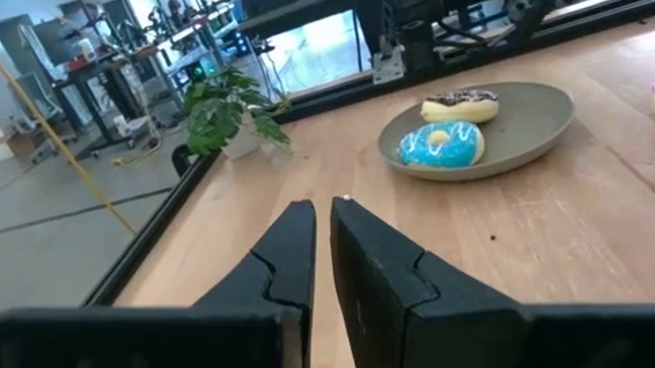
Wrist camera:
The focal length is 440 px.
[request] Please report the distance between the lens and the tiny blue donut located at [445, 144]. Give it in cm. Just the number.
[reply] 43.3
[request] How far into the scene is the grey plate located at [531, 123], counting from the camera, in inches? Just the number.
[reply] 17.5
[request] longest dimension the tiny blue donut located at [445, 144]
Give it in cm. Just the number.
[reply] 8.2
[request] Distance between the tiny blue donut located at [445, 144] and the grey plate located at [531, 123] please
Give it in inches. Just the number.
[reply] 3.8
